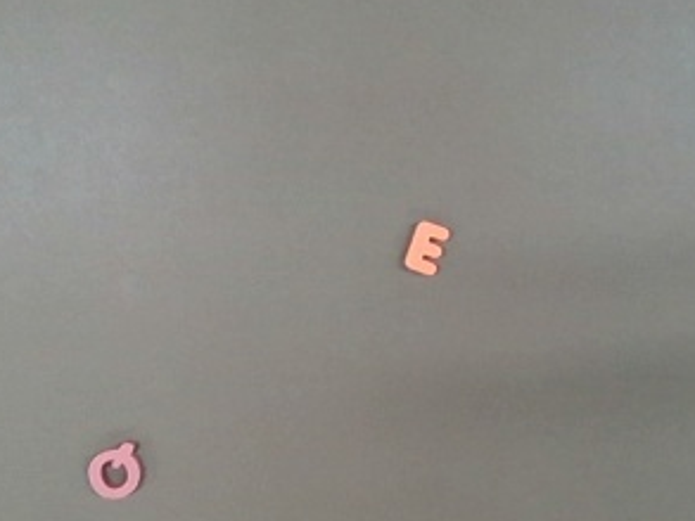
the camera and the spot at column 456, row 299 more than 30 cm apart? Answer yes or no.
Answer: yes
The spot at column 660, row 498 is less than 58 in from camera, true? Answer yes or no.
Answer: yes
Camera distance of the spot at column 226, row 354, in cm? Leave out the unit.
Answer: 58.7
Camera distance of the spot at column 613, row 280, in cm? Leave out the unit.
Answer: 59.6
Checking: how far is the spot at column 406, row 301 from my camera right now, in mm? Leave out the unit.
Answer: 590
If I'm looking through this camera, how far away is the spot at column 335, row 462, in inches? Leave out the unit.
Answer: 23.4
